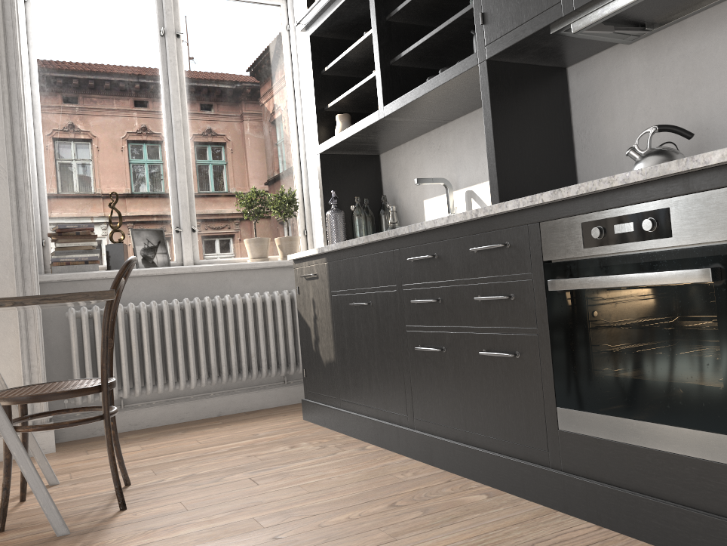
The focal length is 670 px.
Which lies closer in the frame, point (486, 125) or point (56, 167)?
point (486, 125)

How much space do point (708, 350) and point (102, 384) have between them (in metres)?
1.97

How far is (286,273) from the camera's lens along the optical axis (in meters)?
4.49

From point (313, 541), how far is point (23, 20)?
3.65 metres

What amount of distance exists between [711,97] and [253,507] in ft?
6.68

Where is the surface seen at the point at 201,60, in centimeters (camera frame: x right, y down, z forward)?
(-110, -144, 456)

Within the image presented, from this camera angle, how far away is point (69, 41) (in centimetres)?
419

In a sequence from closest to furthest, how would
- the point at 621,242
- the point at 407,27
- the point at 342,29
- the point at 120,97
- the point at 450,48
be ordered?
the point at 621,242 → the point at 450,48 → the point at 407,27 → the point at 342,29 → the point at 120,97

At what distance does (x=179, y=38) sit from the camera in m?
4.48

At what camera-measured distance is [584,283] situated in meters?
1.82

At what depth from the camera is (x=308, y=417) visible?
377 cm

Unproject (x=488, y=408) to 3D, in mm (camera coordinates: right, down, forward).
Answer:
(430, 468, 2299)

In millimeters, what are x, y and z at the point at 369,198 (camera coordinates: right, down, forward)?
(35, -448, 4057)

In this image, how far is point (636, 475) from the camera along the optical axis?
175 cm

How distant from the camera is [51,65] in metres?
4.14

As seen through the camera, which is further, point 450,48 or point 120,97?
point 120,97

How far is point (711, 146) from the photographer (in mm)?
2152

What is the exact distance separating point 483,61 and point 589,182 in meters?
0.93

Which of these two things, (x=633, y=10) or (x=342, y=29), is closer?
(x=633, y=10)

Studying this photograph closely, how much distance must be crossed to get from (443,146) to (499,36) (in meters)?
1.10

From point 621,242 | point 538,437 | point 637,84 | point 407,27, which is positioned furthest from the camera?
point 407,27

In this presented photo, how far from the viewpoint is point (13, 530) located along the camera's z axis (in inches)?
89.8

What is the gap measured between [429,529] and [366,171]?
2524mm
